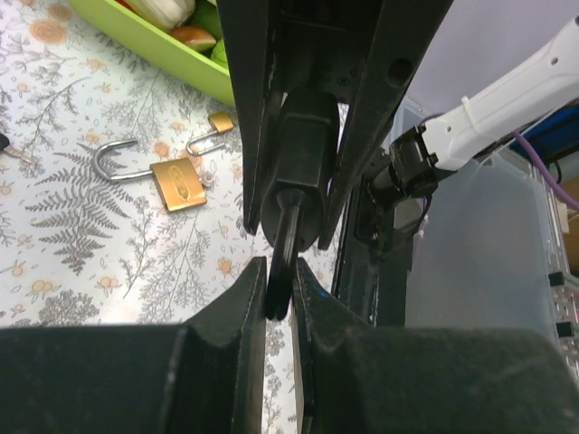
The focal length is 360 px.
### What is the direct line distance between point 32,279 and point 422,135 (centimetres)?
48.9 cm.

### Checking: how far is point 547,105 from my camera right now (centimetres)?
37.4 cm.

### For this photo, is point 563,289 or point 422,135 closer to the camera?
Point 422,135.

